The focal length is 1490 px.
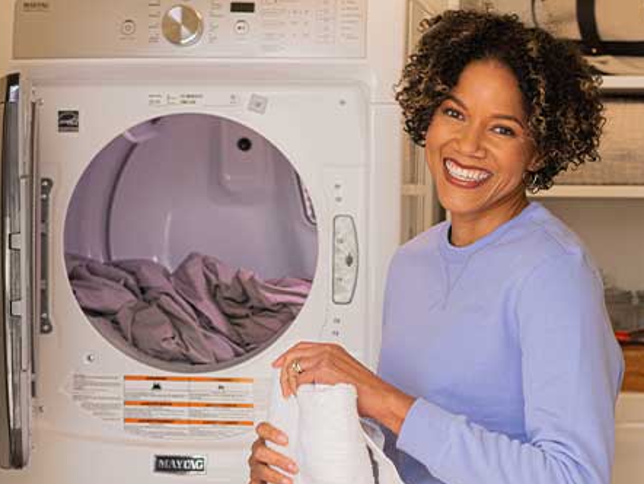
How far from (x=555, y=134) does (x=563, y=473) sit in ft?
1.42

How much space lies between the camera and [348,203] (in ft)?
7.73

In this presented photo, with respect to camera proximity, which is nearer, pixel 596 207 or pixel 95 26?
pixel 95 26

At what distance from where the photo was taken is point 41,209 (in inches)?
95.1

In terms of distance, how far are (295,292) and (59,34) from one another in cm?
57

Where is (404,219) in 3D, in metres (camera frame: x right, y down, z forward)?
(0.13, -0.04, 2.43)

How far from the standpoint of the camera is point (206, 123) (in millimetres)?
2515

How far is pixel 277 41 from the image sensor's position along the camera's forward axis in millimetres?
2366

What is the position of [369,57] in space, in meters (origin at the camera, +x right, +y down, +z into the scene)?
(0.07, -0.29, 2.34)

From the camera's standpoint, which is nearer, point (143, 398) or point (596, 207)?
point (143, 398)

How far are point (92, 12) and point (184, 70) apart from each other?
18 centimetres

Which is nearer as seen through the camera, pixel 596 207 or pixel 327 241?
pixel 327 241

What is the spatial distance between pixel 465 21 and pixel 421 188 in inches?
30.9

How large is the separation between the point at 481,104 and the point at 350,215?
1.83ft

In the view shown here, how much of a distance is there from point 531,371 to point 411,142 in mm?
864

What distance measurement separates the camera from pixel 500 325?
1734 millimetres

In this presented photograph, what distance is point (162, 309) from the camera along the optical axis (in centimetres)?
251

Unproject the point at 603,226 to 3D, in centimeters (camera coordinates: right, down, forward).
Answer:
(64, -3, 341)

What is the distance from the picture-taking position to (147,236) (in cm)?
255

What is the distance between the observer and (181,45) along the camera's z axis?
2.39 meters

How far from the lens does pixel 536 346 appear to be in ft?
5.48
